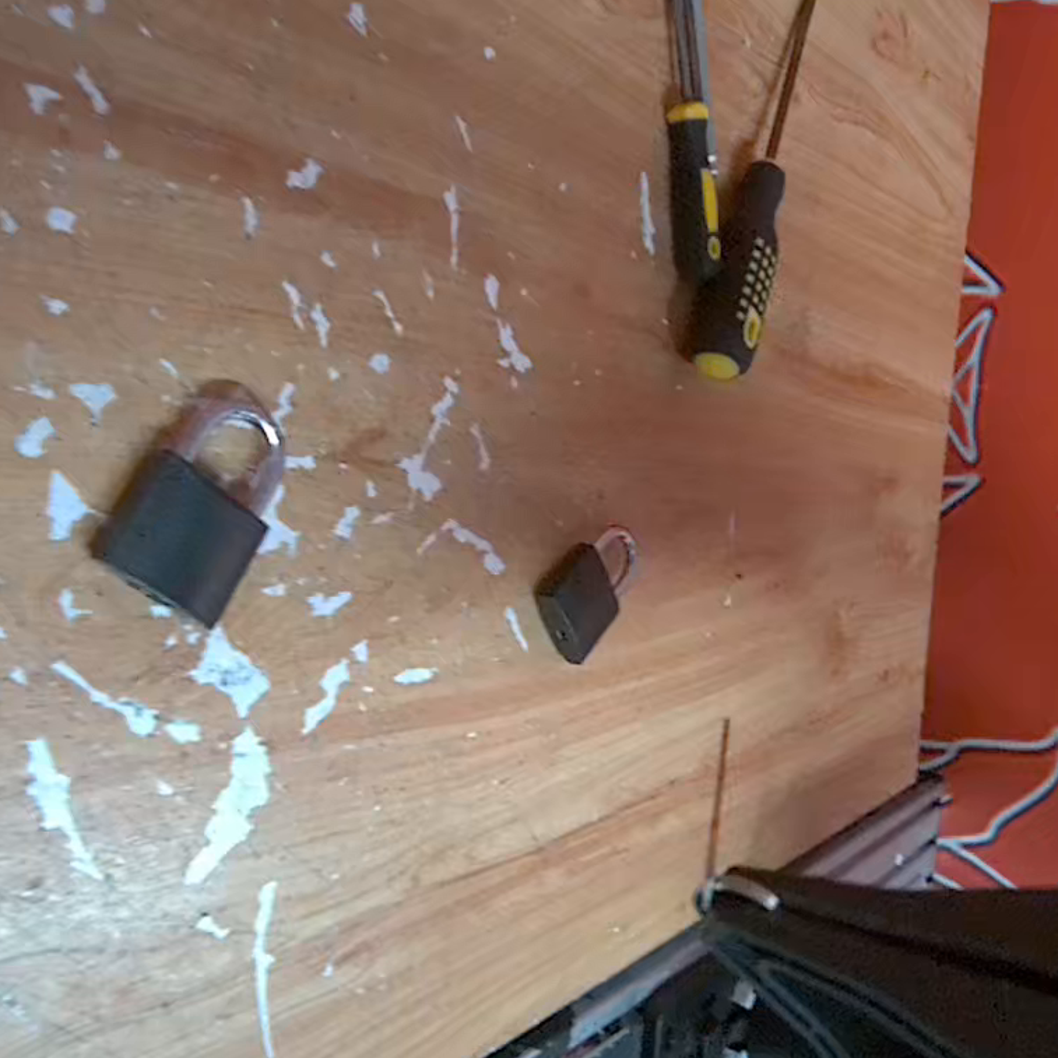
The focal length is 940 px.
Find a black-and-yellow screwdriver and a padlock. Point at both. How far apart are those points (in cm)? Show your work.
Black-and-yellow screwdriver: pixel (734, 302), depth ~ 37.7 cm
Padlock: pixel (185, 529), depth ~ 22.1 cm
Difference in the image plane ~ 17.9 cm
Depth difference = 37.7 - 22.1 = 15.6 cm
Total distance = sqrt(difference in the image plane**2 + depth difference**2) = sqrt(17.9**2 + 15.6**2) = 23.7 cm
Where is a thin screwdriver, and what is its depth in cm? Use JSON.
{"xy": [688, 122], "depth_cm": 36.3}
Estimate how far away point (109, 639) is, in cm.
22.2
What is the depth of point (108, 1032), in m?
0.233
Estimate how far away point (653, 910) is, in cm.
42.5
